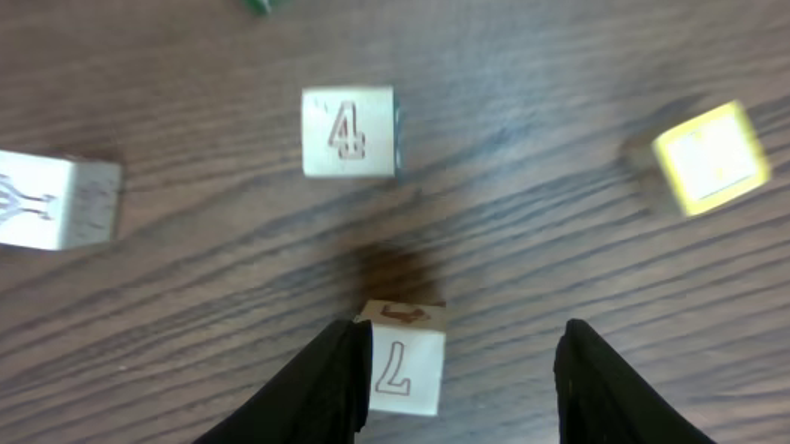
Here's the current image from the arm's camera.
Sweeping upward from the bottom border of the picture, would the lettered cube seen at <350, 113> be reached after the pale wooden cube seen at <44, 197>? yes
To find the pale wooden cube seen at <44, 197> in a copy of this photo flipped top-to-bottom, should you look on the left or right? left
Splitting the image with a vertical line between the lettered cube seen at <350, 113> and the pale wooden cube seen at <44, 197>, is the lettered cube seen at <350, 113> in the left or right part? right
